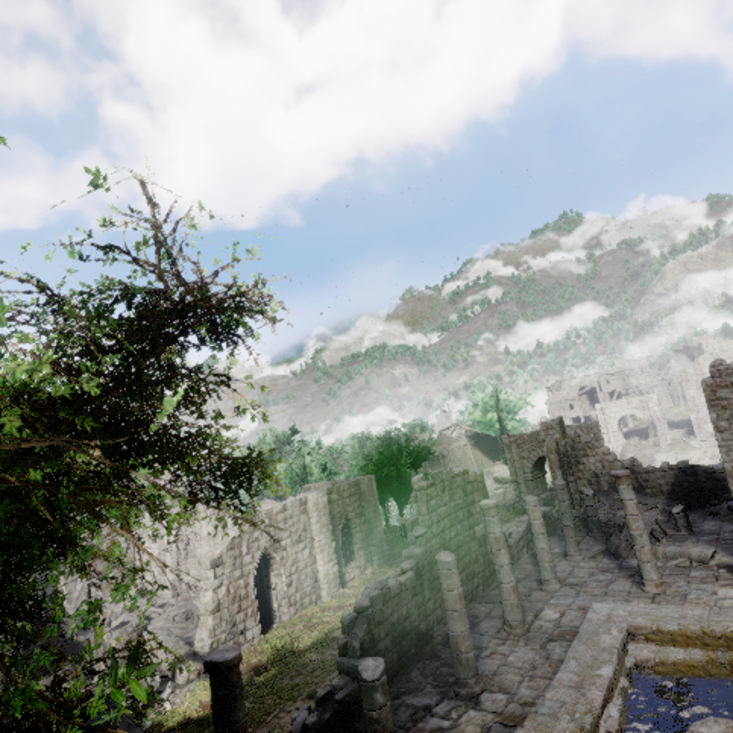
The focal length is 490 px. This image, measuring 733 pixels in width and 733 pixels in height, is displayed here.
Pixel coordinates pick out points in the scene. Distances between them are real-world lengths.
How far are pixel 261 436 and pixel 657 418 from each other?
4947 centimetres

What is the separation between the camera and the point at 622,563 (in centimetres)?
1993

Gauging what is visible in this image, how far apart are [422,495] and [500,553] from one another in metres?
3.38

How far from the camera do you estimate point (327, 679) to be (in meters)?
19.5

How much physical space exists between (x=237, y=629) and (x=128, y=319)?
2365cm

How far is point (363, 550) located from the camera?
106 ft

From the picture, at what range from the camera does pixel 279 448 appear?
53.7m

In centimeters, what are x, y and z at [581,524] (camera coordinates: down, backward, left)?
(837, -2613, -1153)

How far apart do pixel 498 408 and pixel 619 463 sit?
169 ft

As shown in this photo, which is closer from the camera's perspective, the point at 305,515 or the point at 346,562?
the point at 305,515

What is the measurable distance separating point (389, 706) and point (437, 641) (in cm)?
619

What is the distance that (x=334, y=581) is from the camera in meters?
29.5

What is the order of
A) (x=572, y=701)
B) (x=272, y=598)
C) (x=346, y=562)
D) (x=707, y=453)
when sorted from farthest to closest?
(x=707, y=453)
(x=346, y=562)
(x=272, y=598)
(x=572, y=701)

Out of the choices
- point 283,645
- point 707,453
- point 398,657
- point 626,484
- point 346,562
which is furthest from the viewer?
point 707,453

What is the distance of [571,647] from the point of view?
13.7 metres

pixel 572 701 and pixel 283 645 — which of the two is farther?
pixel 283 645

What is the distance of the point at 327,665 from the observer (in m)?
20.6

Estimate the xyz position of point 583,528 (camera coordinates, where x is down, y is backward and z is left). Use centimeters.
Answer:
(847, -2573, -1143)

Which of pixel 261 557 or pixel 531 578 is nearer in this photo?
pixel 531 578

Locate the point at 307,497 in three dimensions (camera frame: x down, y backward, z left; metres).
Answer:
(7.71, -29.67, 3.44)

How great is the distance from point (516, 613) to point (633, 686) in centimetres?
385

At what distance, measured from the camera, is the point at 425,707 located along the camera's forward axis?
12898mm

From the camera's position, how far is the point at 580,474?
29.6 metres
